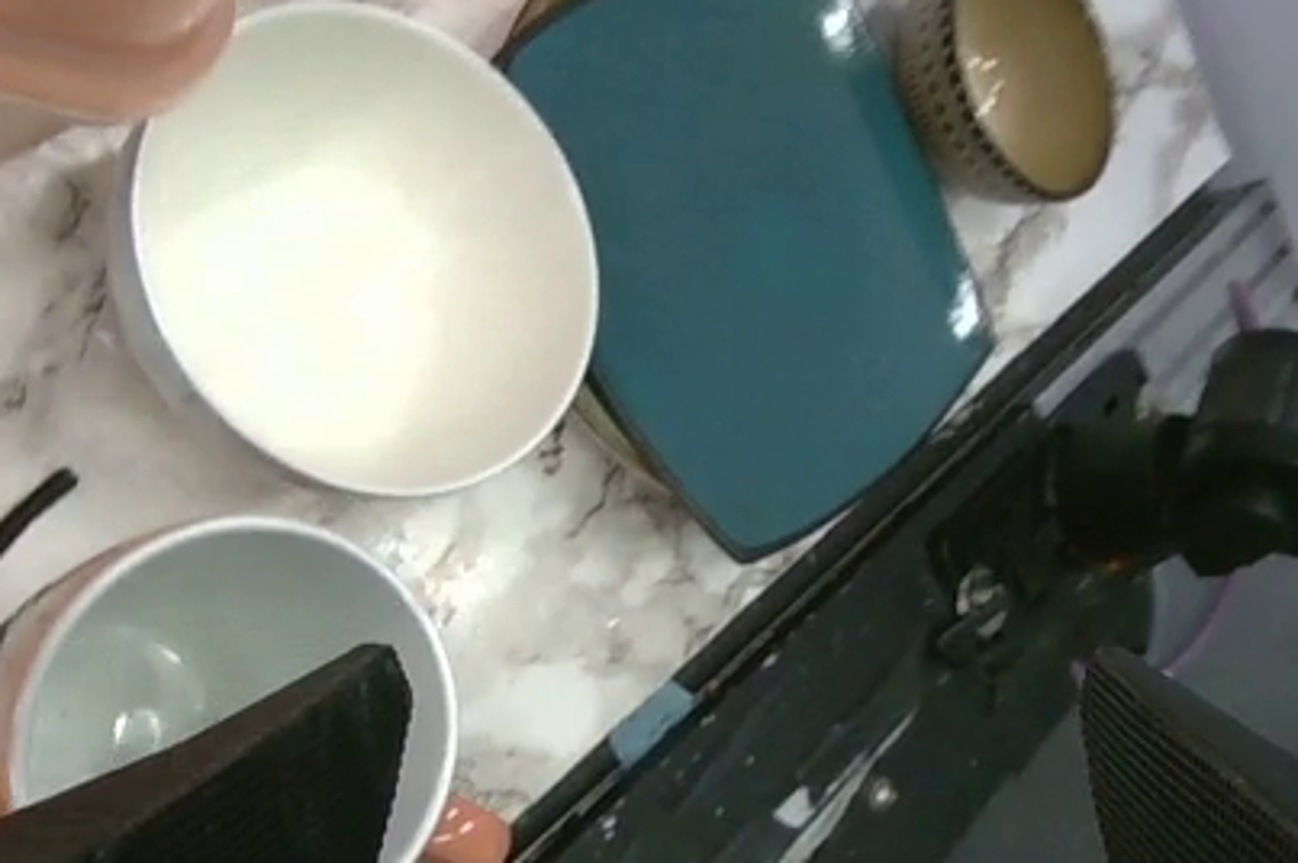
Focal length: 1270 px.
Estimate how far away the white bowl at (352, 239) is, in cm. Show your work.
Real size ≈ 11.3 cm
Edge pixels: (248, 438), (482, 60)
Apparent size = √((482 - 248)² + (438 - 60)²) = 445 px
Distance from the camera = focal length · real size / apparent size = 1270 · 11.3 / 445 = 32.2 cm
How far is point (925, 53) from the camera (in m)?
0.476
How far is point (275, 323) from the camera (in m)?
0.337
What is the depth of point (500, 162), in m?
0.334
